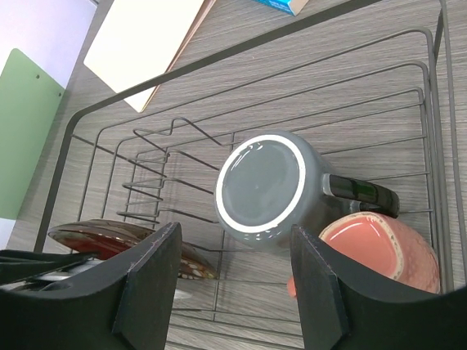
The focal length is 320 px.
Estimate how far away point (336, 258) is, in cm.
10.0
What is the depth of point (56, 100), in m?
0.699
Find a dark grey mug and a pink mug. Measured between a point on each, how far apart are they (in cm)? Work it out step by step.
Dark grey mug: pixel (276, 184), depth: about 21.0 cm
Pink mug: pixel (372, 239), depth: about 16.4 cm
Difference across the image: about 5.3 cm
Depth difference = 21.0 - 16.4 = 4.6 cm
Distance = sqrt(difference across the image^2 + depth difference^2) = sqrt(5.3^2 + 4.6^2) = 7.0 cm
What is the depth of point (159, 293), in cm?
11.0
